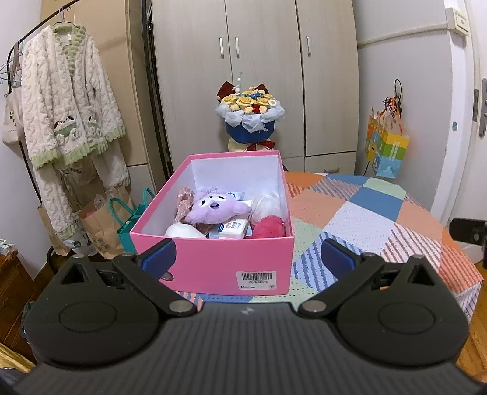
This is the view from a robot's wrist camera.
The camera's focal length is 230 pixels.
[request] Which would leave less of the scene visible when the robot holds it up to its camera, the purple plush or the flower bouquet?
[reply] the flower bouquet
[request] If someone subtracted the length of the purple plush from the length of the flower bouquet and got a positive number, did they make an error?
[reply] no
[request] Cutting away the image from the top down, is the flower bouquet gone before the purple plush?
[reply] yes
